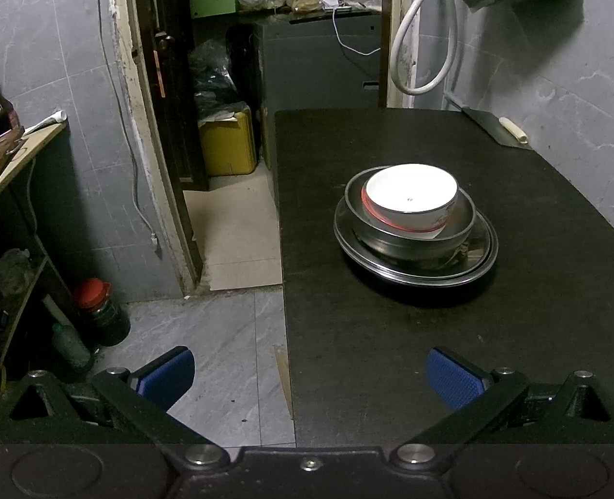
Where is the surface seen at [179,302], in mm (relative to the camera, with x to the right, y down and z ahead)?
(-482, 197, 1296)

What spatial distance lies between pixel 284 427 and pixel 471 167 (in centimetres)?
81.9

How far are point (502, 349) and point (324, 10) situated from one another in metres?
1.339

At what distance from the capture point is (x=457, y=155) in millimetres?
532

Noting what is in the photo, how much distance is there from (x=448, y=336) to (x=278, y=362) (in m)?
0.857

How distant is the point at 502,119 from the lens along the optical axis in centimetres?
63.4

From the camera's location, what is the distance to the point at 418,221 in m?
0.286

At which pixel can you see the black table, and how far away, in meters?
(499,326), 0.276 meters

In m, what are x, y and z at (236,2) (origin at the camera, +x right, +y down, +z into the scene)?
(-0.387, -1.355, 1.623)

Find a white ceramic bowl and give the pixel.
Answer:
[411, 199]

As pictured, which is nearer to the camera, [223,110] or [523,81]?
[523,81]

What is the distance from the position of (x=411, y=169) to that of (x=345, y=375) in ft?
0.652

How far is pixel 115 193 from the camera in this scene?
3.227 ft

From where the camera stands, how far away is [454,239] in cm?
27.9

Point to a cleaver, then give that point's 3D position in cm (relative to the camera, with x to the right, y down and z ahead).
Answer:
[495, 127], at (38.2, -25.1, 63.5)

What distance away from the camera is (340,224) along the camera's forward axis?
330 millimetres

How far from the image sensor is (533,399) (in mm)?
81

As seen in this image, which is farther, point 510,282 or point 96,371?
point 96,371

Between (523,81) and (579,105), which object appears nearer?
(579,105)

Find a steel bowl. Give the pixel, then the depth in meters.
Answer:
(417, 242), 0.281 meters

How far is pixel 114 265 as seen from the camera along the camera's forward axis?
1158mm

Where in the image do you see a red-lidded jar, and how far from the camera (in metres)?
[102,310], 1.060 metres
